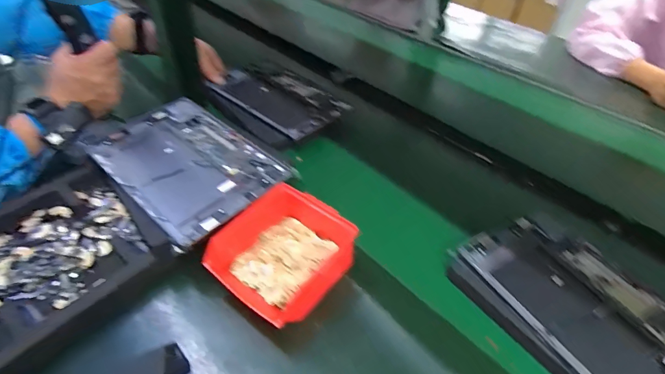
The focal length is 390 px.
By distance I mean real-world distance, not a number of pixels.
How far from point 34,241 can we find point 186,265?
0.690ft

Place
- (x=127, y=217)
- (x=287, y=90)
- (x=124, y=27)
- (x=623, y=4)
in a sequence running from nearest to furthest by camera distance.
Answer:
(x=127, y=217) → (x=124, y=27) → (x=287, y=90) → (x=623, y=4)

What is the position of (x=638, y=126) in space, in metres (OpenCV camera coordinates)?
(0.634, -0.124, 0.799)

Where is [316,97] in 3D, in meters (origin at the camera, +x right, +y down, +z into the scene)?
(-0.030, -0.174, 0.751)

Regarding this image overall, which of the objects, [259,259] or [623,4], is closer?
[259,259]

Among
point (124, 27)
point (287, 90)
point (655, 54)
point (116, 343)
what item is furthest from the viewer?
point (655, 54)

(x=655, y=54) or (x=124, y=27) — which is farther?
(x=655, y=54)

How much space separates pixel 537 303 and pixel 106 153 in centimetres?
57.8

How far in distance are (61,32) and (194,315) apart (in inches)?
18.81

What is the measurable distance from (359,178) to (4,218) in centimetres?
47.5

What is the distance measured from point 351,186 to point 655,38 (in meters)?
0.998

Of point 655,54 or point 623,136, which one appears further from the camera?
point 655,54

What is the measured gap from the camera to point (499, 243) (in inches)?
18.99

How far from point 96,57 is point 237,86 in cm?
28.6

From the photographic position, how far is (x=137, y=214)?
19.05 inches

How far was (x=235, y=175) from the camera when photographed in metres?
0.507

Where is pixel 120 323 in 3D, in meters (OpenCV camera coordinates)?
(-0.220, 0.141, 0.405)

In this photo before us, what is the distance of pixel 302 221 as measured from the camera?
1.675 feet

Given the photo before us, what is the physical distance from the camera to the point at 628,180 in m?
0.789

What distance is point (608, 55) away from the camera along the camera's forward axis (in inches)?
35.82

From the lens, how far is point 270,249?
470 millimetres

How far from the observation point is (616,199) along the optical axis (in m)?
0.813

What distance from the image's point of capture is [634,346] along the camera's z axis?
0.391 meters
